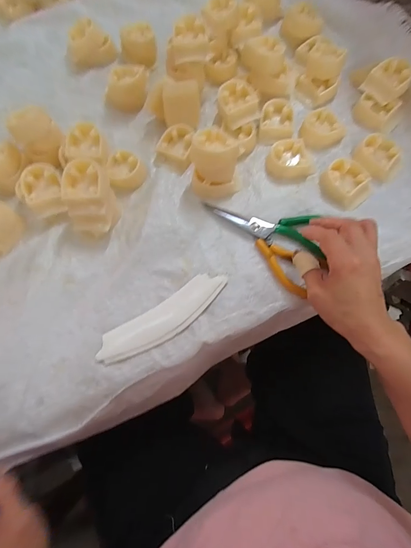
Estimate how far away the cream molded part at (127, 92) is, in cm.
43.2
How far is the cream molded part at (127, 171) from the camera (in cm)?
39.4
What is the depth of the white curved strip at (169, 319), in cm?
33.4
